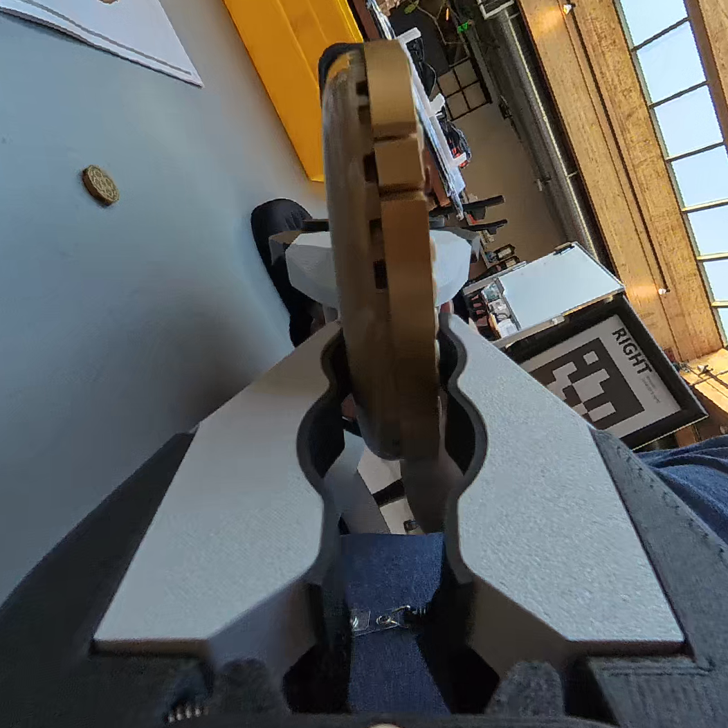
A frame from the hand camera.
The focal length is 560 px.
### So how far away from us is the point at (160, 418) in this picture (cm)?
21.2 cm.

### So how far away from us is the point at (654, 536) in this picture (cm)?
7.3 cm.

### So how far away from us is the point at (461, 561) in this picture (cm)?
7.1 cm.

